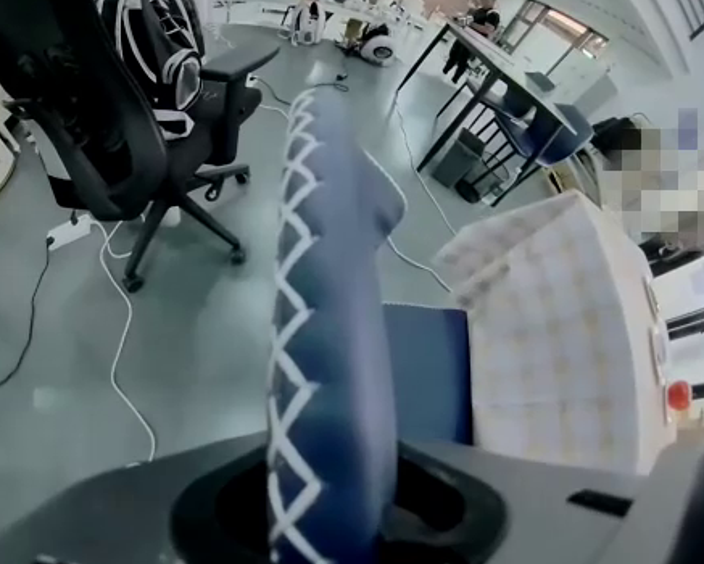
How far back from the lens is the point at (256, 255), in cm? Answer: about 88.3 cm
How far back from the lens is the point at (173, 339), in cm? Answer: about 67.2 cm
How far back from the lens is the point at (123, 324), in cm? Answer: about 62.2 cm
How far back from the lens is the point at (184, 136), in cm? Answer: about 45.3 cm
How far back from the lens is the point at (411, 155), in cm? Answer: about 147.2 cm
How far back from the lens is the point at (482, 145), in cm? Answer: about 128.2 cm
